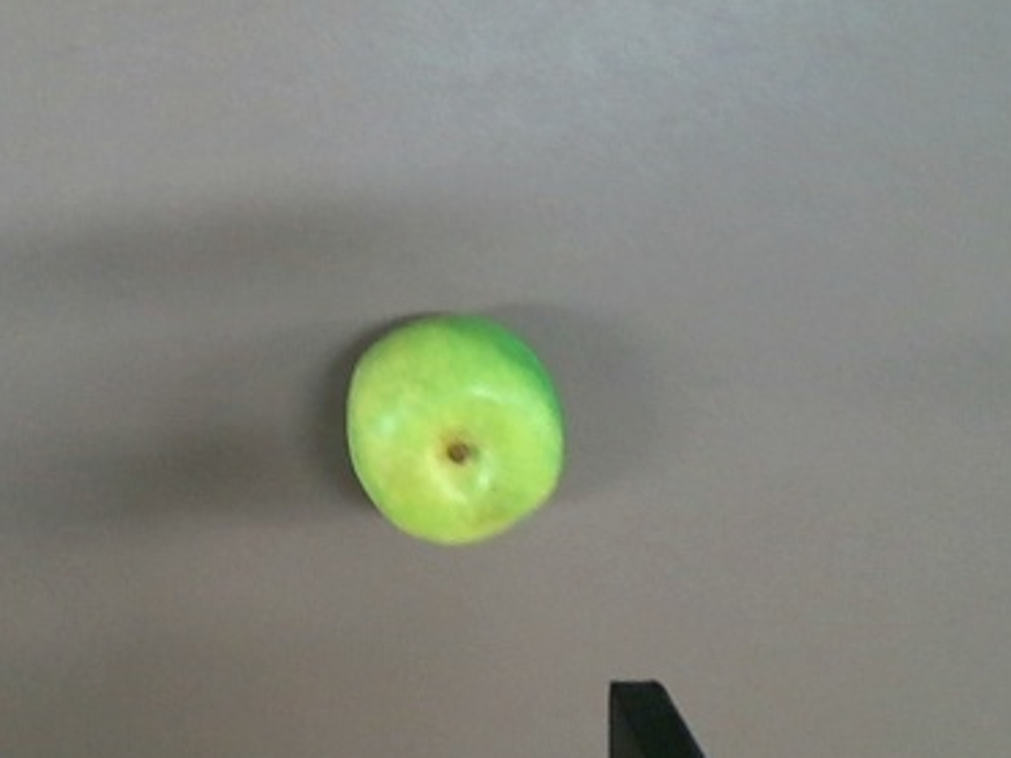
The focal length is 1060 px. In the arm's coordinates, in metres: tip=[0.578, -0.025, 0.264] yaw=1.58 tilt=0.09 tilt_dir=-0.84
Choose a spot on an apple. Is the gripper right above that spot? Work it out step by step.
Apple: pixel (450, 410)
Where the gripper would land: (372, 387)
Gap right in the picture ≈ 0.027 m
Gap up in the picture ≈ -0.005 m
Picture right, in the arm's axes = (cos(yaw), sin(yaw)) = (cos(1.58), sin(1.58)) = (-0.009, 1.000)
Picture up, in the arm's axes = (-sin(yaw), cos(yaw)) = (-1.000, -0.009)
Move = gap right × picture right + gap up × picture up = 0.027 × (-0.009, 1.000) + (-0.005) × (-1.000, -0.009) = (0.005, 0.027) m
New position = tip + move = (0.578, -0.025) + (0.005, 0.027) = (0.583, 0.002) m
Length of the move = √(0.005² + 0.027²) = 0.027 m
Lined up (within 0.02 m)? 0.027 ≥ 0.02, so no
